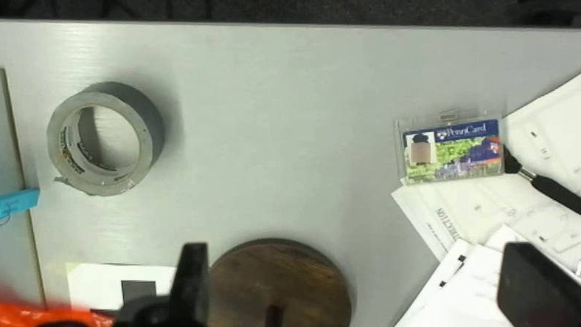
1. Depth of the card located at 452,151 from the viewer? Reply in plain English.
The card located at 452,151 sits about 0.535 m away.
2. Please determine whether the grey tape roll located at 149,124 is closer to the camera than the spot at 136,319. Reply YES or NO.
NO
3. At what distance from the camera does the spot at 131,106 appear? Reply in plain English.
Depth: 0.491 m.
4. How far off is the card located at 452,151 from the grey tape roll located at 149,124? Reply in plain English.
Estimated: 0.291 m.
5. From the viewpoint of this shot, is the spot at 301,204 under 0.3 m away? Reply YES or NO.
NO
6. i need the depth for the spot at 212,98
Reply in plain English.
0.536 m.
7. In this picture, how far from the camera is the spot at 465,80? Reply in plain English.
Somewhere near 0.525 m.
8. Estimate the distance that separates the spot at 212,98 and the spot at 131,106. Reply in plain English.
My estimate is 0.083 m.
